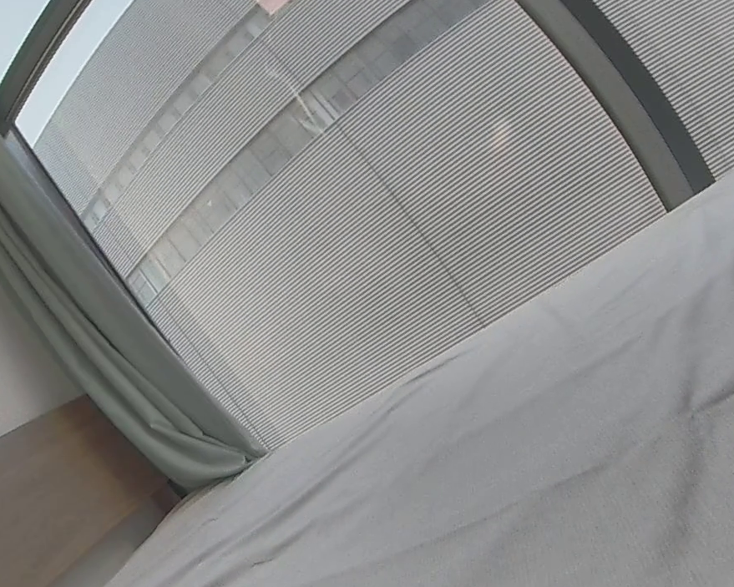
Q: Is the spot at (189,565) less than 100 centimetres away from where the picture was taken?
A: Yes
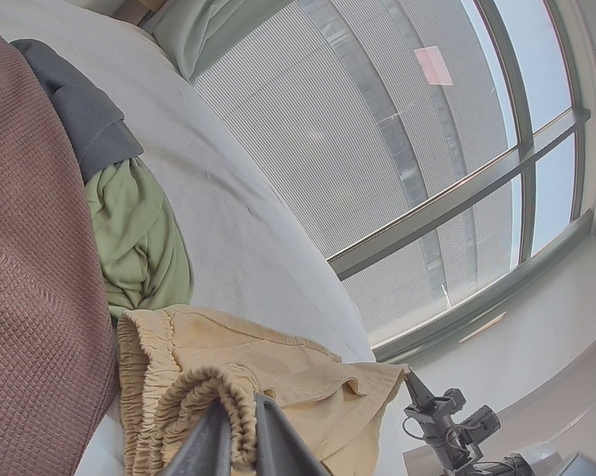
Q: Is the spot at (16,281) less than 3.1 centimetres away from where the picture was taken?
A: No
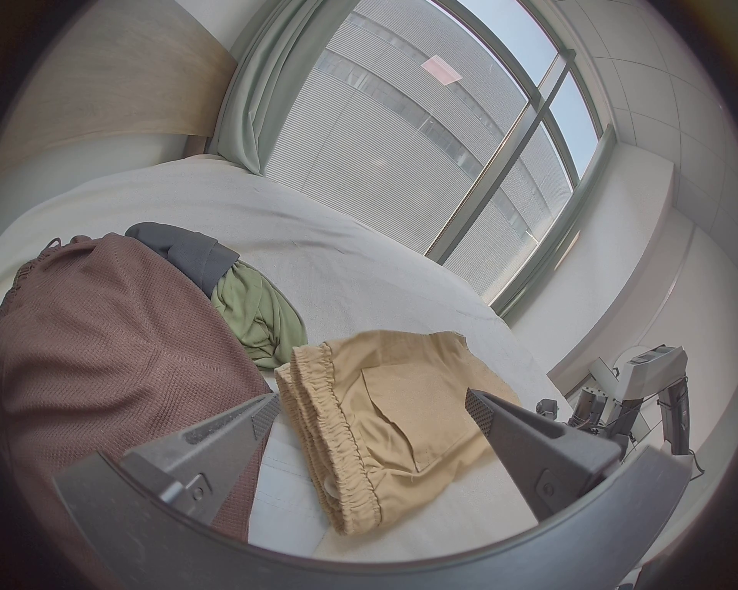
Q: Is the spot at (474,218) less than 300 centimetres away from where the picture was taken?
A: Yes
